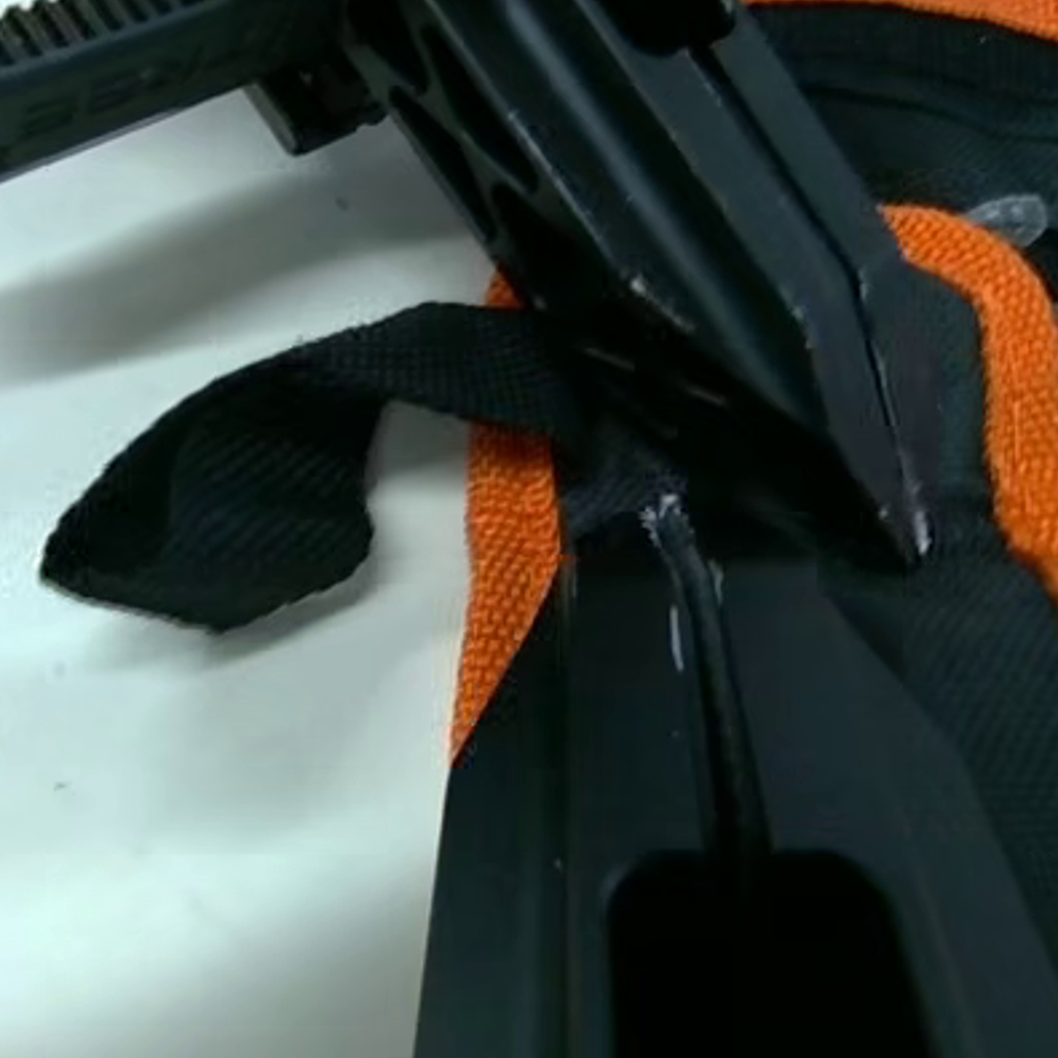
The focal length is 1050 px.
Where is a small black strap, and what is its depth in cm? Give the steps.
Pixel: (239, 496)
Opposite edges: (82, 598), (535, 327)
Span in the image = √((535 − 82)² + (598 − 327)²) = 528 px
Actual span ≈ 5.0 cm
Distance = focal length × actual span ÷ span in the image = 1050 × 5.0 ÷ 528 = 9.9 cm
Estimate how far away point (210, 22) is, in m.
0.094
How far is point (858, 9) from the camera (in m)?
0.133
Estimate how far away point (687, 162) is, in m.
0.088
